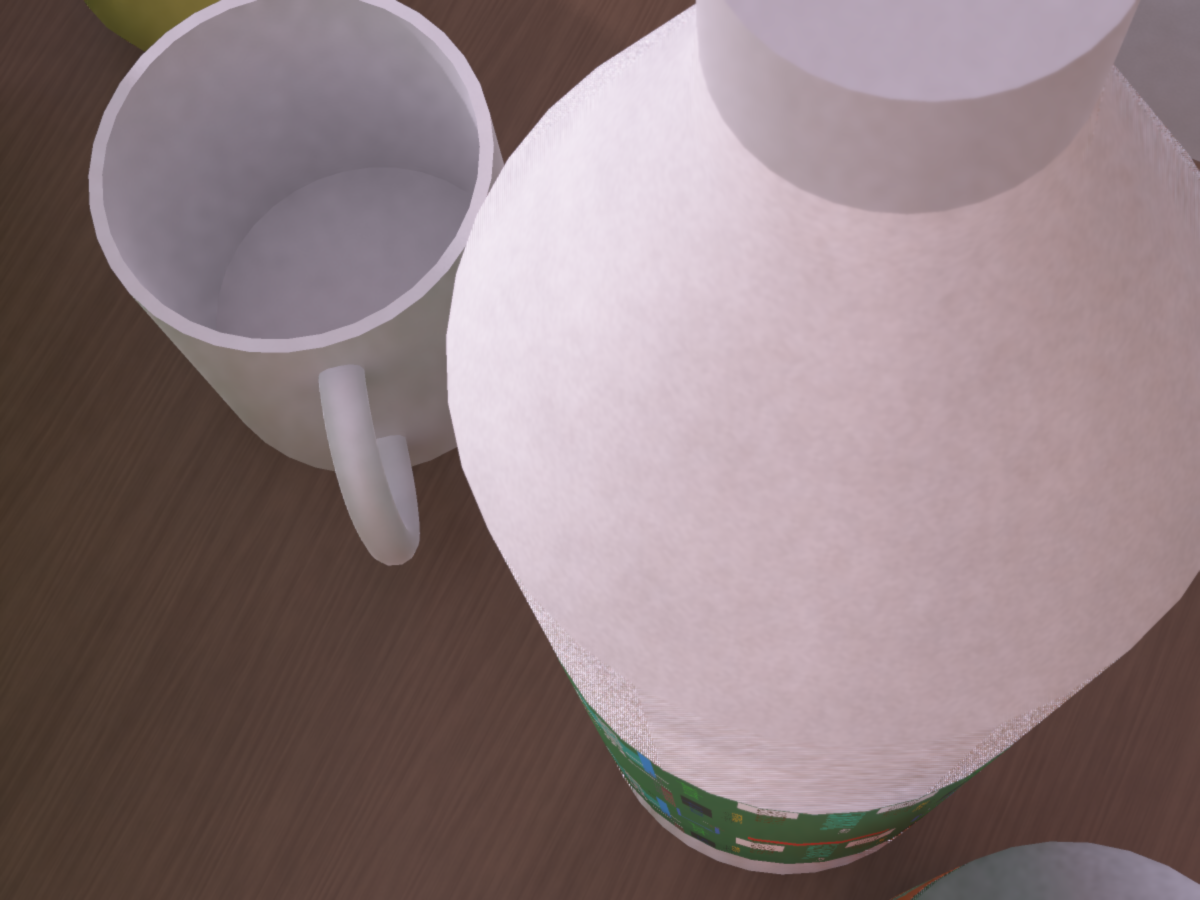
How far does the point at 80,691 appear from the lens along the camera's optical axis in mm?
415

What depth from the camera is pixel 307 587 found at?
418mm

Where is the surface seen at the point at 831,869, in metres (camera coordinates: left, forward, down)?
(-0.054, 0.388, 0.098)

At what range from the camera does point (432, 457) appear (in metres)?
0.42

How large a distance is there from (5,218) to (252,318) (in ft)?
0.26

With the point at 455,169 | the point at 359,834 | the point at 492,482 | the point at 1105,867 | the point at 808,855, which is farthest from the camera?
the point at 455,169

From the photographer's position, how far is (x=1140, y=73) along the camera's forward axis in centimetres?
54.5

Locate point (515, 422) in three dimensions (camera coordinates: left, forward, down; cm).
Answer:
(0.8, 16.7, -0.3)

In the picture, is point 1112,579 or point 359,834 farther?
point 359,834

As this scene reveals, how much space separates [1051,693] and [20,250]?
36.0cm

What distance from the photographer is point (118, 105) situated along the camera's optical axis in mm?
364

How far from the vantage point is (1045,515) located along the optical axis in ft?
0.49

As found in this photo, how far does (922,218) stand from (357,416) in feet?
0.80

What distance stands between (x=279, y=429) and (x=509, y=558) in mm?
235

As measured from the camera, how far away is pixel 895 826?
11.75 inches

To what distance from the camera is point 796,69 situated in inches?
4.08

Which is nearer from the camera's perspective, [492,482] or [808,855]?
[492,482]
